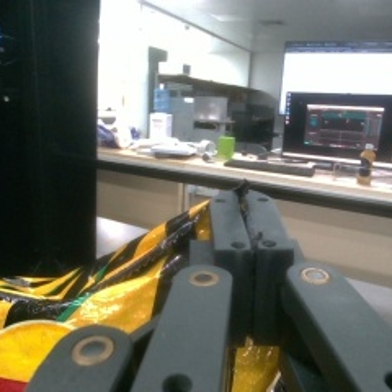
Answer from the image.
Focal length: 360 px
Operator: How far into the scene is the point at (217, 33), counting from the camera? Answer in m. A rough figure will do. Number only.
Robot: 4.53
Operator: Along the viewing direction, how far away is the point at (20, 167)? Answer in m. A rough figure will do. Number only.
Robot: 1.47
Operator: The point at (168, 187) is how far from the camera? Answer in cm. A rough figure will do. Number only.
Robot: 181
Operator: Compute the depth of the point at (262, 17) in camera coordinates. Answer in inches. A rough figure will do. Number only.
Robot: 167
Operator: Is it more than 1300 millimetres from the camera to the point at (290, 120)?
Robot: Yes
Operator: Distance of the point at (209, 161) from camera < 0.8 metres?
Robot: No
